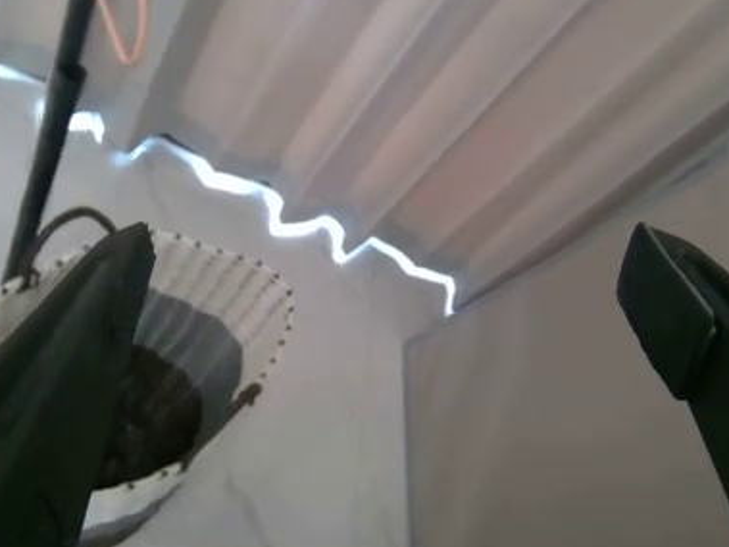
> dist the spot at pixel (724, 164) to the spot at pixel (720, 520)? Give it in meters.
0.601 m
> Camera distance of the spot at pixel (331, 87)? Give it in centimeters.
134.8 cm
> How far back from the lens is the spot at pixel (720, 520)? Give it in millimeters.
889 mm
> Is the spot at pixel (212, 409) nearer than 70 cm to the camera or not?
No
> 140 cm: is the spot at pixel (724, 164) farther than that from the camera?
No
